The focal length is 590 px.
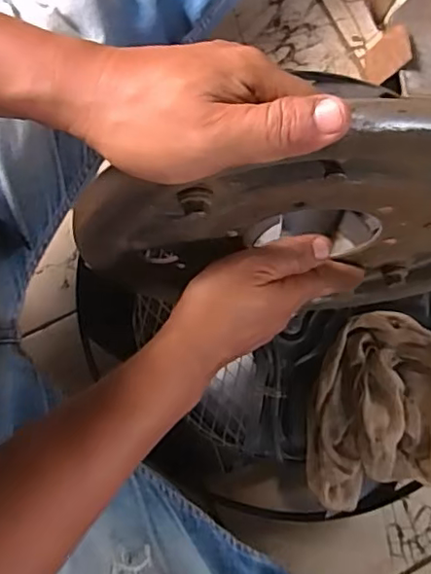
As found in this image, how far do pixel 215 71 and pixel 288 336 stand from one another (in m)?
0.342

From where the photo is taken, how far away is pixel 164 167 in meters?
0.242

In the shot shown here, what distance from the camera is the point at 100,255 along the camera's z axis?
1.262 ft

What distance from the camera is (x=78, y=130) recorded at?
0.249 m

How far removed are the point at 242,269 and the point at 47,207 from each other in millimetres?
218

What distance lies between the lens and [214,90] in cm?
23.3

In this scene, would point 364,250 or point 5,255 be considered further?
point 5,255

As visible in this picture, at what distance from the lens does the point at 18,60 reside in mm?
242

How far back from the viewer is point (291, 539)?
637 mm

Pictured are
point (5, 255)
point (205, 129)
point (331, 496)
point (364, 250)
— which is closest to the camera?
point (205, 129)

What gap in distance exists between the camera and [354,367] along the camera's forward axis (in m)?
0.537

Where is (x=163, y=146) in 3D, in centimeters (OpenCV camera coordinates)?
(-2.1, -5.8, 23.7)

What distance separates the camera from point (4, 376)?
0.450m

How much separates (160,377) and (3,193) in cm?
22.6

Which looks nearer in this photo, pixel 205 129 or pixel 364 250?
pixel 205 129

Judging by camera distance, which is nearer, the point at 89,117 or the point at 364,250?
the point at 89,117

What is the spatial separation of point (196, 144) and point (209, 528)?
1.197 ft

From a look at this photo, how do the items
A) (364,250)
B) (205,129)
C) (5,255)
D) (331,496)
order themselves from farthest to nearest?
(331,496) > (5,255) > (364,250) > (205,129)

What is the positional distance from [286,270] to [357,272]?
7.8 centimetres

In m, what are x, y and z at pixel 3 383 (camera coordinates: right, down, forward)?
(-0.154, 0.068, 0.447)

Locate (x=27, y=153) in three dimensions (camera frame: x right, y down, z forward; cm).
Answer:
(-15.6, -11.3, 48.8)

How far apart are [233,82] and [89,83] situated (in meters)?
0.061

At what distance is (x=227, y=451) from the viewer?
554 mm
